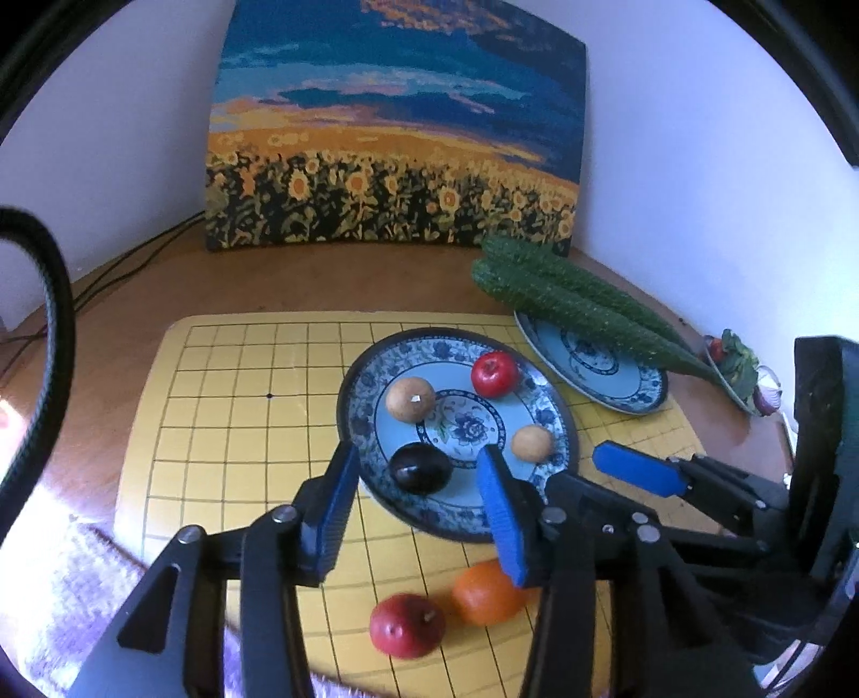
1. width of the brown round fruit at (409, 398)? Answer in inches. No need to be exact.
approximately 1 inch
2. If I drew a straight line from the sunflower painting at (362, 120) to the brown round fruit at (409, 398), how long would it be? Answer in inches. No need to be exact.
approximately 12 inches
3. How far from the red fruit at (407, 626) is the blue-patterned plate at (463, 422)? Answer in inches. No need to be exact.
approximately 5 inches
4. For the sunflower painting at (362, 120) and the blue-patterned plate at (463, 422), whose distance to the camera is larger?
the sunflower painting
